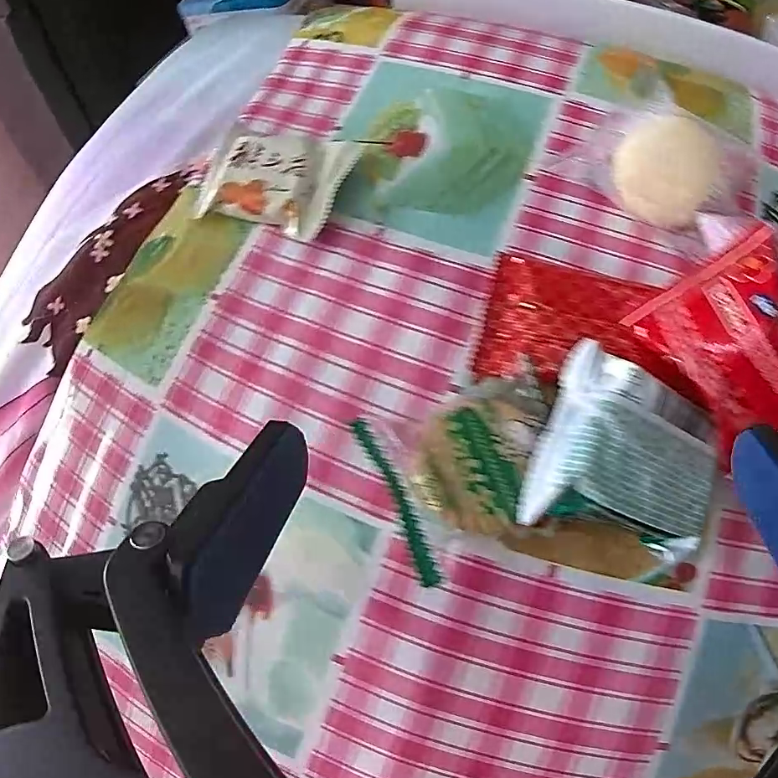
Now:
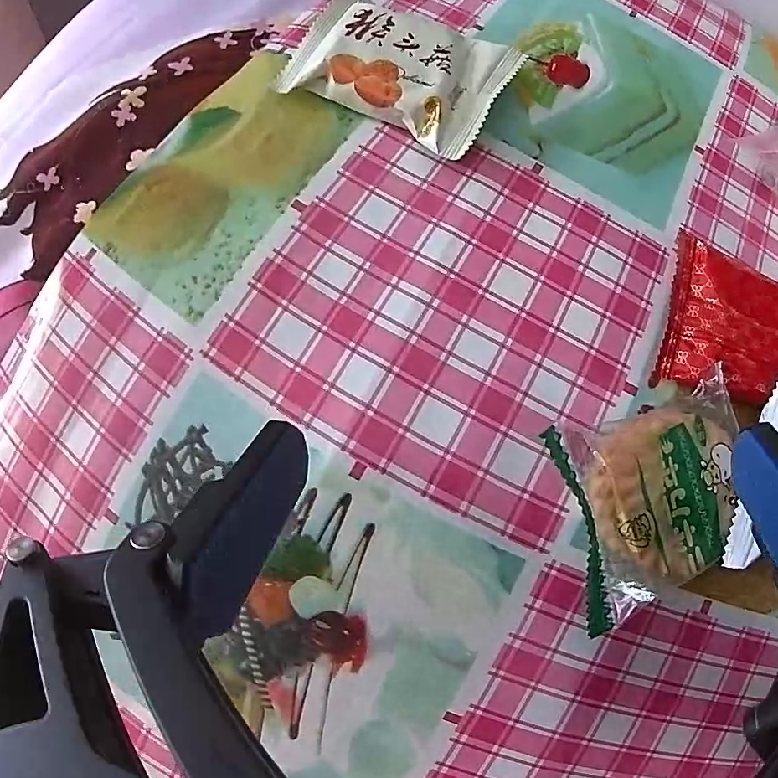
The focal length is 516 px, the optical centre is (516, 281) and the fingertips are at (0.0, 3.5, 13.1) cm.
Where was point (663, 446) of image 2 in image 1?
[449, 426]
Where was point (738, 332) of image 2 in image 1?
[550, 327]
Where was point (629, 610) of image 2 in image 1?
[451, 564]
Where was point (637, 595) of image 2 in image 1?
[458, 552]
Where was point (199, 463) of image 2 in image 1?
[164, 477]
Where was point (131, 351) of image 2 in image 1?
[119, 411]
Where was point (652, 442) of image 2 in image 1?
[440, 424]
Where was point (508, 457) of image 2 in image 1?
[359, 451]
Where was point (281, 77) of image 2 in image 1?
[195, 207]
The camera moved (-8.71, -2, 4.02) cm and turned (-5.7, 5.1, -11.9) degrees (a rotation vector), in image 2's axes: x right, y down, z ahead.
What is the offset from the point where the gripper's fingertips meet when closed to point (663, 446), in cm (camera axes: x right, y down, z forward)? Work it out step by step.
Same point in image 1: (449, 426)
Lens distortion: small
With the camera's turn undone = (449, 426) rotated by (5.7, -5.1, 11.9) degrees = (381, 353)
Parallax in x = 381 − 663 = -282 px
Pixels from centre = 381 − 516 = -135 px
Depth = (focal length × move right − pixels from centre × move ahead) / parallax = (516 × (-8.71) − (-135) × 4.02) / (-282) = (-4494.36 − (-542.7)) / (-282) = -3951.66 / (-282) = 14.0 cm
Right of the camera ≈ 4.3 cm
Down from the camera ≈ 4.8 cm
Offset = (right, down, depth) − fingertips = (4.3, 4.8, 14.0) − (0.0, 3.5, 13.1) = (4.3, 1.3, 0.9) cm
Would closing now pinch that exact spot? maybe
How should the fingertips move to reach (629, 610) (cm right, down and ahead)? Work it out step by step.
Same point in image 1: (451, 564)
Lens distortion: too large to triangulate
Estimated depth ≈ 12.2 cm
Right of the camera ≈ 3.2 cm
Down from the camera ≈ 9.3 cm
Offset = (right, down, depth) − fingertips = (3.2, 9.3, 12.2) − (0.0, 3.5, 13.1) = (3.2, 5.8, -0.9) cm
Would closing now pinch that exact spot? no
